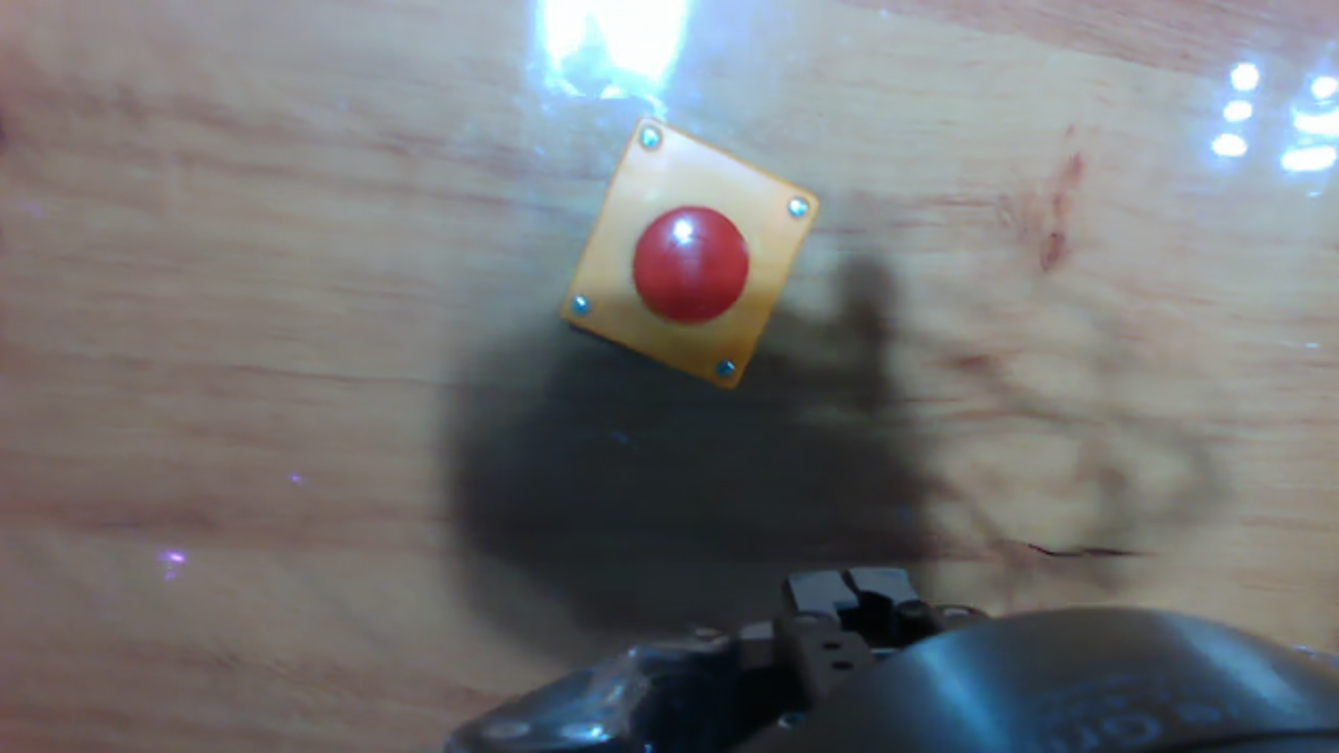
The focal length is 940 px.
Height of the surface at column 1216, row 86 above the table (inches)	0.0
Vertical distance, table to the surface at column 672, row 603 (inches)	0.0
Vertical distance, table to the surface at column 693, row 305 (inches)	3.2
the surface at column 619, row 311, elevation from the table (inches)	2.5
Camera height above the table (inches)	15.9
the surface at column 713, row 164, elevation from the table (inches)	2.5
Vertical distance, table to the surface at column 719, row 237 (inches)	3.4
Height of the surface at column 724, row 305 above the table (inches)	3.2
